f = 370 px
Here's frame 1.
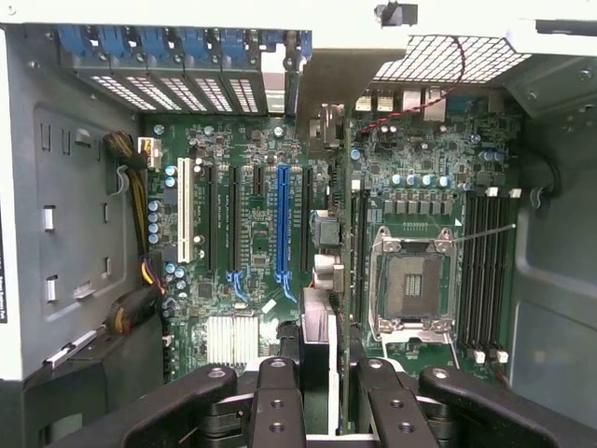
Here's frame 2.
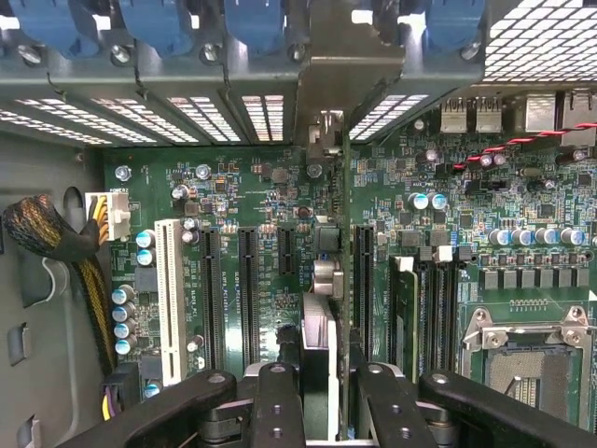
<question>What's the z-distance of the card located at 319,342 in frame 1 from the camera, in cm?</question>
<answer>Roughly 12.1 cm.</answer>
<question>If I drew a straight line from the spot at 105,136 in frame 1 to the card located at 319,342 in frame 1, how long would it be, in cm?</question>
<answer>Roughly 20.4 cm.</answer>
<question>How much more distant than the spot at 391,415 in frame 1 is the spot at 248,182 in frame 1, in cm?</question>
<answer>Roughly 23.0 cm.</answer>
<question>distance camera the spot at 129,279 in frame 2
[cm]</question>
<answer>Roughly 19.6 cm.</answer>
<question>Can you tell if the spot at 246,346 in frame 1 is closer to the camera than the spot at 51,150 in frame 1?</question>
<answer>No.</answer>
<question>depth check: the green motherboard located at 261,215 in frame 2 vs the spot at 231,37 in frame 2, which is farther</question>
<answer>The green motherboard located at 261,215 in frame 2.</answer>
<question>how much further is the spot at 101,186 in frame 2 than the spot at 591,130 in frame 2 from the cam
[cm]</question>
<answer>Roughly 2.9 cm.</answer>
